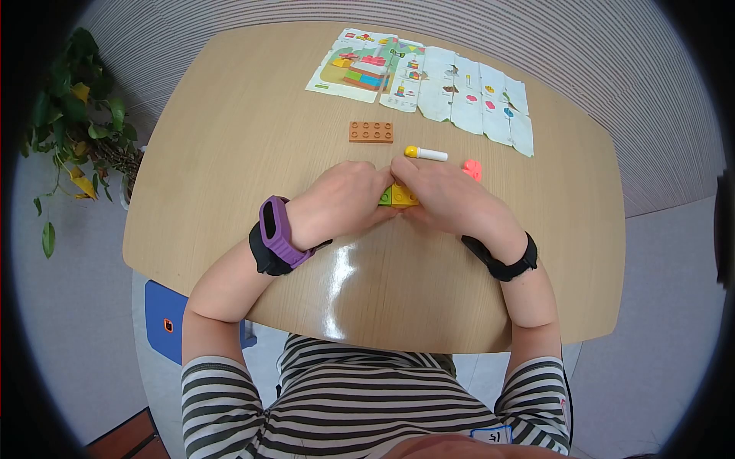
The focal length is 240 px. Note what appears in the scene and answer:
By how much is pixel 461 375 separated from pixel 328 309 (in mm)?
1074

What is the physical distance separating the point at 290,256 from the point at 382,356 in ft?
0.873

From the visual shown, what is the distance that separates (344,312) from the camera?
29.8 centimetres

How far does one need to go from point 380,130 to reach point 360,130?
0.027 m

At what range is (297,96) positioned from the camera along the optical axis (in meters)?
0.327

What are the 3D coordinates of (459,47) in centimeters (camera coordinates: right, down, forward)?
(18.7, -39.2, 36.4)

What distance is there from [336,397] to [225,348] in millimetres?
134

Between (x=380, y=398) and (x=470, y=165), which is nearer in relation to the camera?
(x=380, y=398)

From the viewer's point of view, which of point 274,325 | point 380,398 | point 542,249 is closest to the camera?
point 380,398

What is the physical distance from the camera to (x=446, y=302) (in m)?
0.308

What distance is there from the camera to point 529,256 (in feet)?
0.670

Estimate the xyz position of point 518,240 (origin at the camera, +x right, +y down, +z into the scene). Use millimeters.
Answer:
(149, 9, 205)

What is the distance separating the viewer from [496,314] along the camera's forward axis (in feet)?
1.014

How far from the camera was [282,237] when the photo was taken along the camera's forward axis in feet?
0.598

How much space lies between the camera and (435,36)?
0.356 m

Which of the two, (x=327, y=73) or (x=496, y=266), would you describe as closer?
(x=496, y=266)

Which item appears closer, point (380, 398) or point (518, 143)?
point (380, 398)

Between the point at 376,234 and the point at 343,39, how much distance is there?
38.3 centimetres

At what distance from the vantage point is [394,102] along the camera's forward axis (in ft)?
1.094

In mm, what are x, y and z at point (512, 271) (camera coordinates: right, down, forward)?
(151, 44, 219)

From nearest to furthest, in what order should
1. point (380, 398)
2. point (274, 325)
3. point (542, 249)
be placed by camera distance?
point (380, 398) < point (274, 325) < point (542, 249)

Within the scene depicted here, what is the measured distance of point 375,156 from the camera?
1.063ft

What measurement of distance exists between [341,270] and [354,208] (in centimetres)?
11.6
